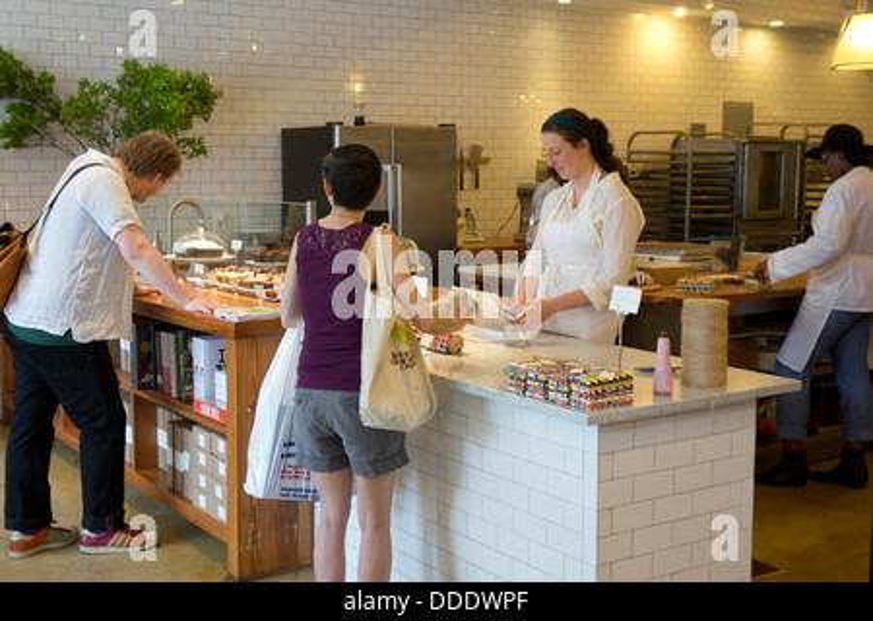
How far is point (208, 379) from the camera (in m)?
4.316
